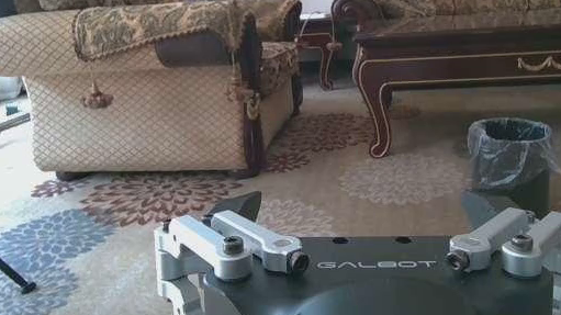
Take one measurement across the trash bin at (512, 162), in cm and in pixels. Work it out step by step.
True size ~ 21.6 cm
Opposite edges: (469, 151), (549, 172)
Size in the image = sqrt((549 - 469)**2 + (172 - 151)**2) = 83 px
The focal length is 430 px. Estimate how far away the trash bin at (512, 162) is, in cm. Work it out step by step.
Depth = focal length * true size / size in the image = 430 * 21.6 / 83 = 111.9 cm
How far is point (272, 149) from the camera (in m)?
1.967
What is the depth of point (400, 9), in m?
2.851
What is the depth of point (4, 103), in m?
3.346
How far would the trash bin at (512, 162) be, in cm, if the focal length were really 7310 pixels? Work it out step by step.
Depth = focal length * true size / size in the image = 7310 * 21.6 / 83 = 1902.4 cm
